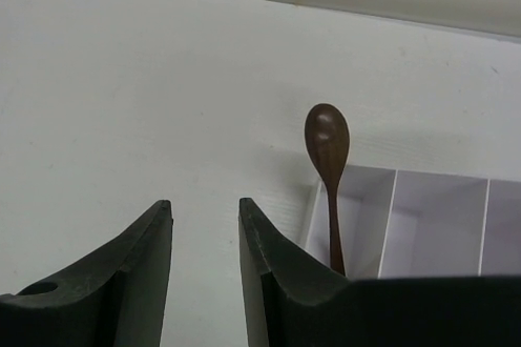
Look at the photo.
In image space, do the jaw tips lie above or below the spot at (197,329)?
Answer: above
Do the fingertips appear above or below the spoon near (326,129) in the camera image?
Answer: below
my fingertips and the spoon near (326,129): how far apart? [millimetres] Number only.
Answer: 164
